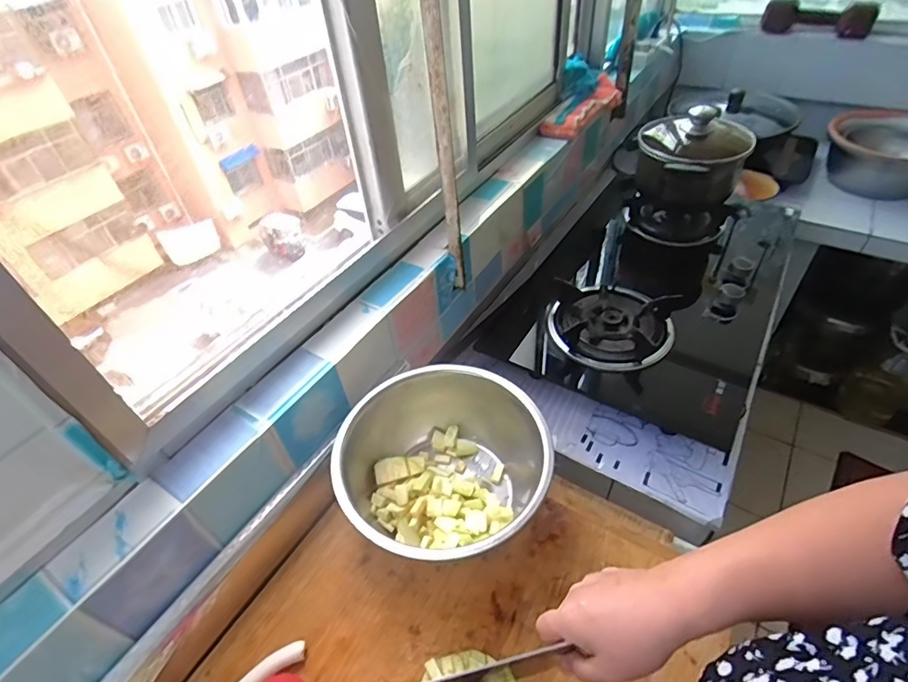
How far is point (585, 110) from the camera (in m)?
1.011
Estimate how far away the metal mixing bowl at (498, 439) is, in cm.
56.9
